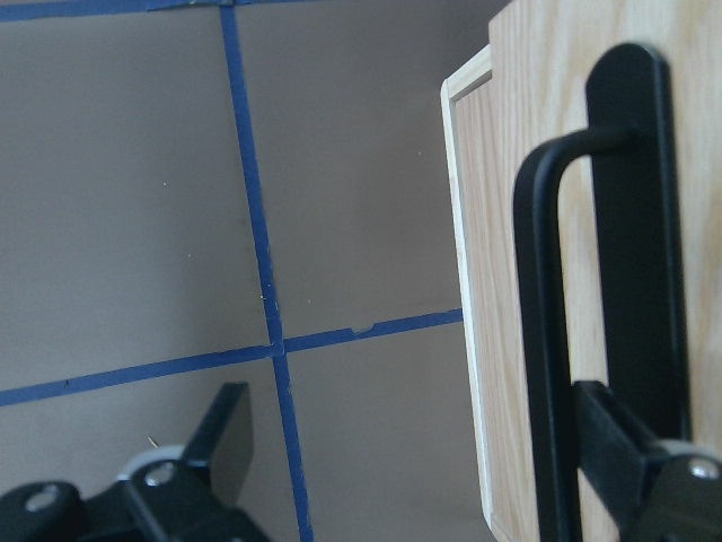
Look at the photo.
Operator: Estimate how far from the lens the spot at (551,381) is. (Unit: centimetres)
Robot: 14.0 centimetres
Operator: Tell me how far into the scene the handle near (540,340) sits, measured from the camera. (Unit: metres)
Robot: 0.142 metres
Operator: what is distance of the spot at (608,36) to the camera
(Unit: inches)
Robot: 7.5 inches
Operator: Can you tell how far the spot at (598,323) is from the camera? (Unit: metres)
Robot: 0.199 metres
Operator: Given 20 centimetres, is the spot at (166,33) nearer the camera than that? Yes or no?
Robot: no
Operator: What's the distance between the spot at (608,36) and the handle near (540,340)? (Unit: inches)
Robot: 4.8 inches
